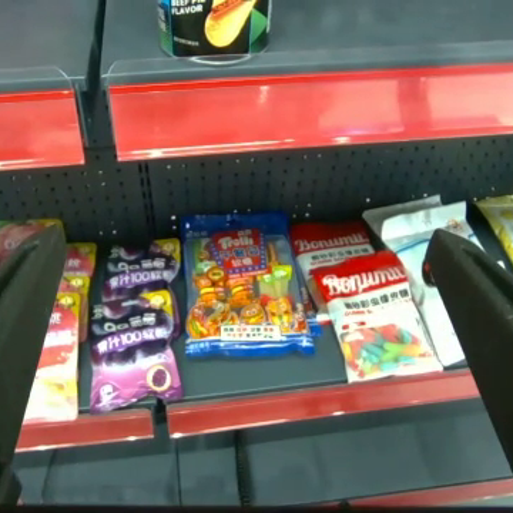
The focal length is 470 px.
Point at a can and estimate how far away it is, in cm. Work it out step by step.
Pixel: (210, 27)
Edges: (160, 28), (268, 28)
Apparent span = 268 - 160 = 108 px
Physical span ≈ 6.1 cm
Distance from the camera = focal length * physical span / apparent span = 470 * 6.1 / 108 = 26.5 cm
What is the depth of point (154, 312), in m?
0.641
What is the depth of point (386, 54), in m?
0.261
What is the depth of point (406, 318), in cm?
62.1
